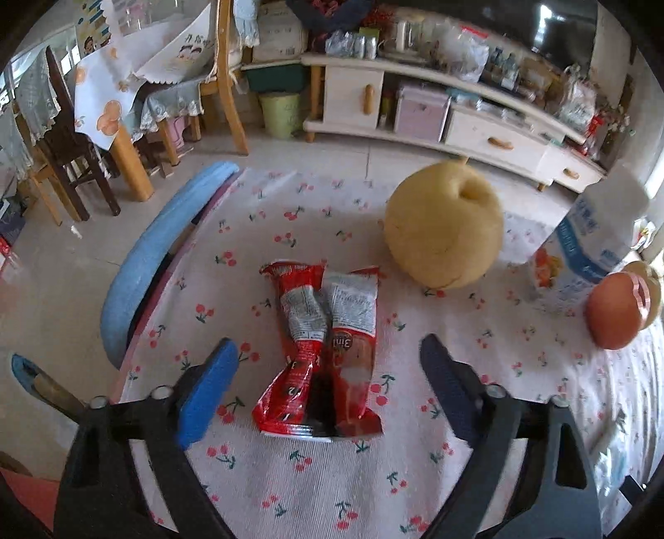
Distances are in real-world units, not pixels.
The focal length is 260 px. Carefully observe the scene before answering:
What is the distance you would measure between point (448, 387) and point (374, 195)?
18.0 cm

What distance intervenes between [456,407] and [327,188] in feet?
0.670

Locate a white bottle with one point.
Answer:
(589, 249)

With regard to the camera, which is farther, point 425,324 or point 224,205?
point 224,205

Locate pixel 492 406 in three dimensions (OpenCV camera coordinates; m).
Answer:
(0.052, 0.043, 0.059)

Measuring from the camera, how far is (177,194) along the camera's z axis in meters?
0.197

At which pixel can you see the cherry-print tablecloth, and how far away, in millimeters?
(290,476), 101 millimeters

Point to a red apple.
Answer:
(614,310)

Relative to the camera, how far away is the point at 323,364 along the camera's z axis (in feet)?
0.391

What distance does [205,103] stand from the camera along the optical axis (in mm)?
950

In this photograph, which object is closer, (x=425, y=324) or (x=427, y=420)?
(x=427, y=420)

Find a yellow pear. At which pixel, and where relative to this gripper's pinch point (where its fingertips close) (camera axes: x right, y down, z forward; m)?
[445, 224], offset (0.063, -0.060, -0.005)

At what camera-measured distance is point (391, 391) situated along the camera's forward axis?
13.0 cm

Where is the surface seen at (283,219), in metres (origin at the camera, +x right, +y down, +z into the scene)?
(-0.036, -0.042, 0.204)

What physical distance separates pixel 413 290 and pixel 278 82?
120.9cm

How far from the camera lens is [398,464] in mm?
105

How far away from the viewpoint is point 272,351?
14.3 cm

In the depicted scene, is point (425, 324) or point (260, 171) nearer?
point (425, 324)

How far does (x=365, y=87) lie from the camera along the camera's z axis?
2.779ft

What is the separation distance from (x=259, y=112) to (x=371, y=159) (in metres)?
0.663

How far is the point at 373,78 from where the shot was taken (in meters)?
0.808
